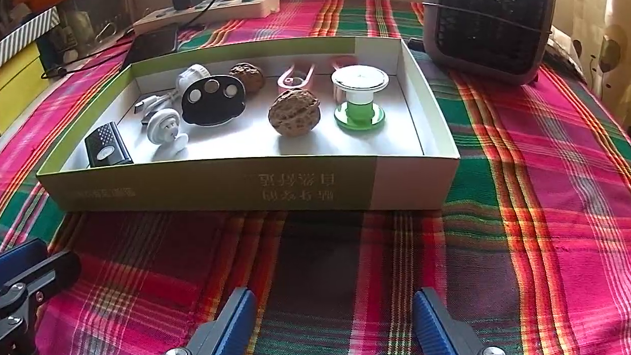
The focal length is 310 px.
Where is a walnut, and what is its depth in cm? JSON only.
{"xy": [296, 109], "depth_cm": 17.1}
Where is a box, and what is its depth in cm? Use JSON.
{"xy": [236, 164], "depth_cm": 12.8}
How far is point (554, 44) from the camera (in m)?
0.284
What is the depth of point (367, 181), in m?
0.136
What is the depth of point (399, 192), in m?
0.141
